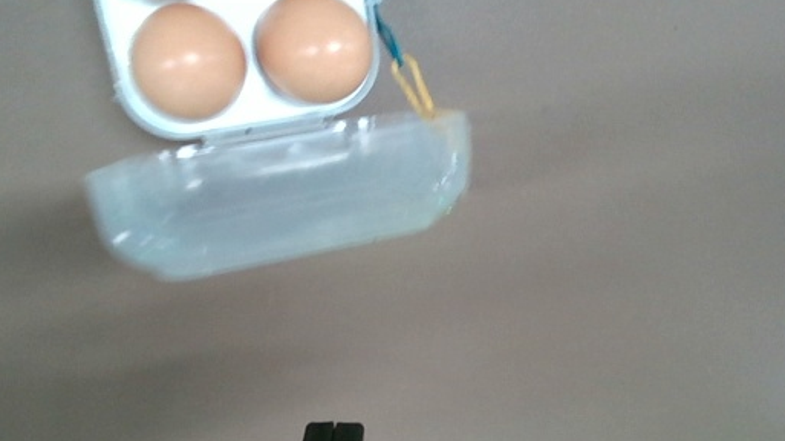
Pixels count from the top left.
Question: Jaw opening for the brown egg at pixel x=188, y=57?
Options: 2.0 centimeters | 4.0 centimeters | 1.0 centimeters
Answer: 4.0 centimeters

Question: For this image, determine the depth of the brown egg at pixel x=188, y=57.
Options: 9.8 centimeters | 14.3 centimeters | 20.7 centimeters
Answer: 20.7 centimeters

